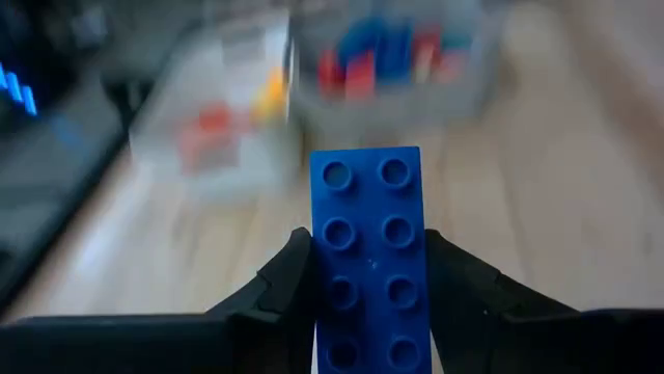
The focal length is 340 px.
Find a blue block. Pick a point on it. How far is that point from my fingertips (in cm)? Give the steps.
Where the fingertips would meet: pixel (366, 248), depth ≈ 11.0 cm
Blue block: pixel (367, 211), depth ≈ 9.2 cm
Ahead = object depth − fingertip depth = 9.2 − 11.0 = -1.8 cm
Right of the fingertips ≈ -0.1 cm
Down from the fingertips ≈ -1.3 cm
Straight-line distance = √(ahead² + right² + down²) = √((-1.8)² + (-0.1)² + (-1.3)²) = 2.2 cm
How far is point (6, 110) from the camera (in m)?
2.766
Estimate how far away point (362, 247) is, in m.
0.090
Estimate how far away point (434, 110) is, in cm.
32.1
